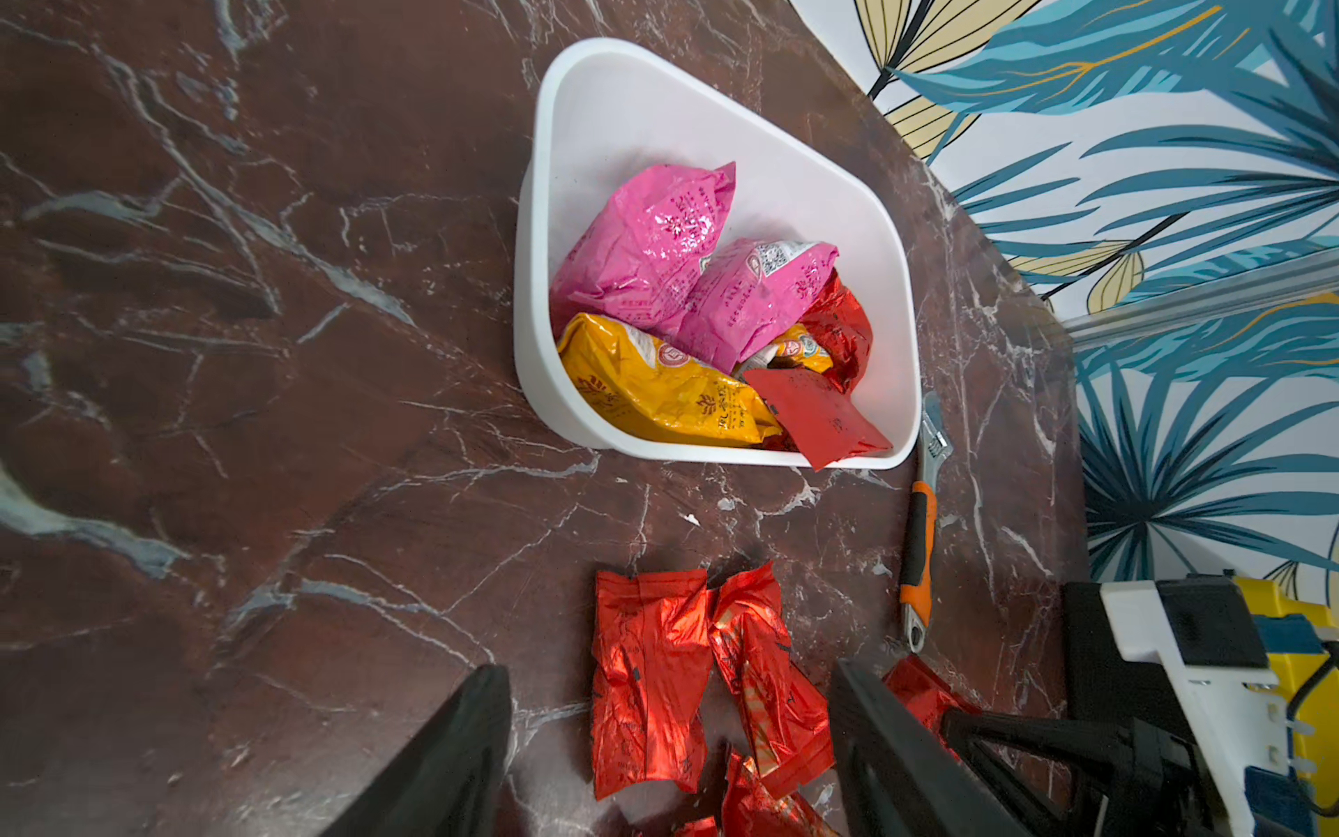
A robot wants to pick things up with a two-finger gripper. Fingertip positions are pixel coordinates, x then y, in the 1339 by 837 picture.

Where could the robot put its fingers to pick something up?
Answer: [[551, 691], [713, 646]]

